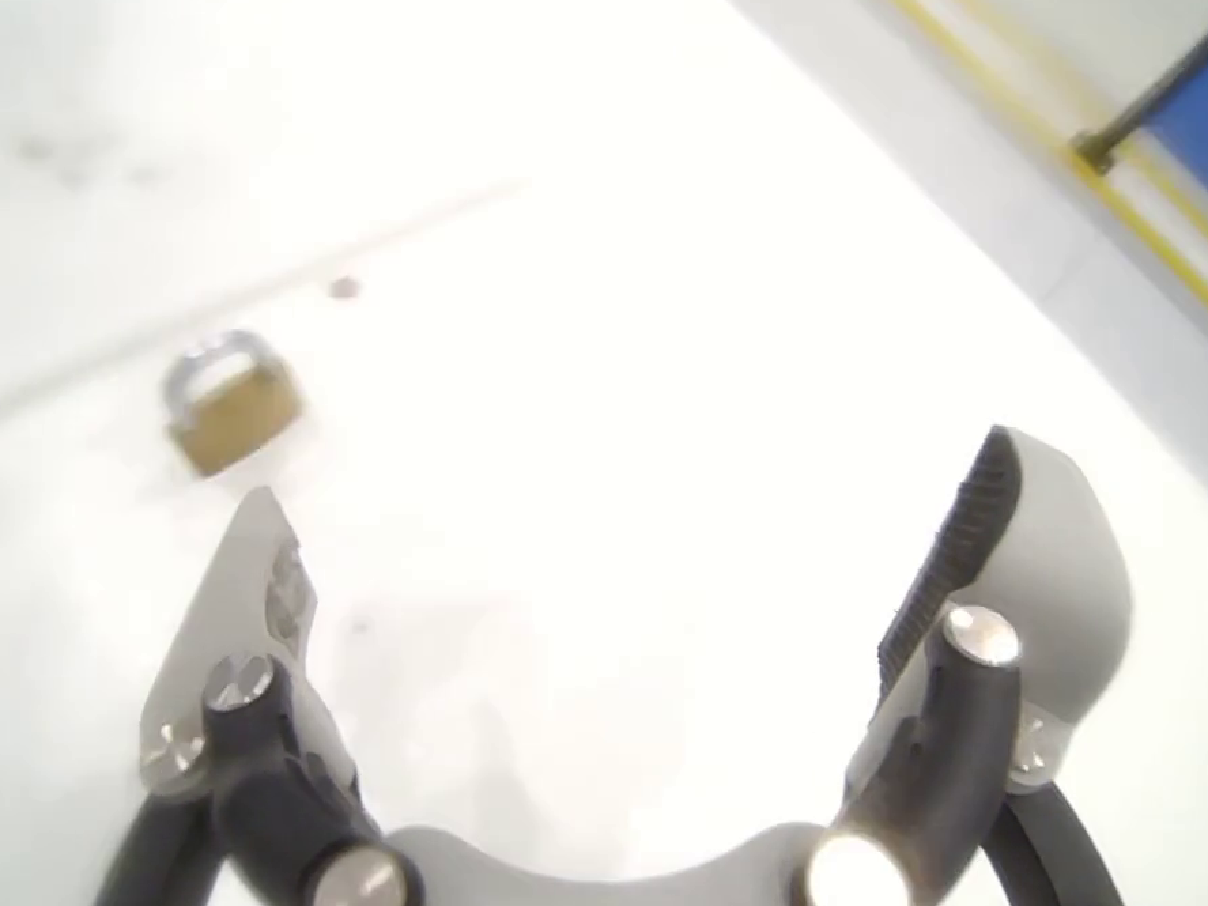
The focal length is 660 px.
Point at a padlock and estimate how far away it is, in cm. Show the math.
Pixel: (231, 403)
Endpoints: (169, 432), (285, 363)
Size in pixels = √((285 − 169)² + (432 − 363)²) = 135 px
Physical size ≈ 4.5 cm
Depth = focal length × physical size ÷ size in pixels = 660 × 4.5 ÷ 135 = 22.0 cm
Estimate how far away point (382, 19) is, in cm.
35.2
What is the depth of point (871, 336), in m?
0.36
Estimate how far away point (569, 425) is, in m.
0.29
